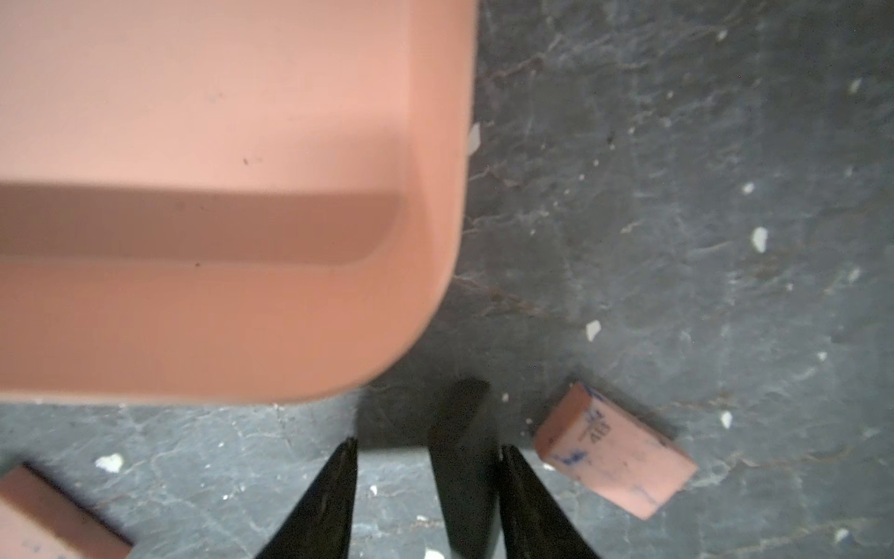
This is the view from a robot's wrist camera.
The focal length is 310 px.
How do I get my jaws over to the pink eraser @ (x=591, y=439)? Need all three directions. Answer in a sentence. Getting the fingertips onto the pink eraser @ (x=591, y=439) requires moving 2 inches right, 0 inches up and 0 inches forward.
